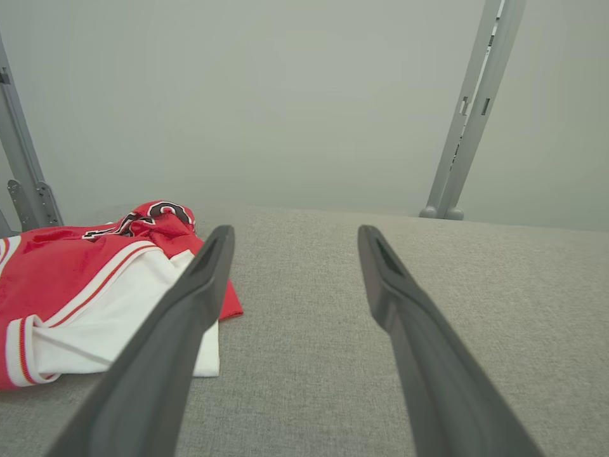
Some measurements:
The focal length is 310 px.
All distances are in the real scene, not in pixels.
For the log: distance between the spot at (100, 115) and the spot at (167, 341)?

~78.3 cm

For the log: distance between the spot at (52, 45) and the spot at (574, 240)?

~98.9 cm

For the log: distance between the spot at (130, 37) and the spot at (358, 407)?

~73.4 cm

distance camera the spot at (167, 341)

~6.4 cm

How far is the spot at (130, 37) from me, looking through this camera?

~58.0 cm

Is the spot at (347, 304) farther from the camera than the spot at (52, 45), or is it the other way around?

the spot at (52, 45)

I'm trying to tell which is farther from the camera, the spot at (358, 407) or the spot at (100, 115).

the spot at (100, 115)

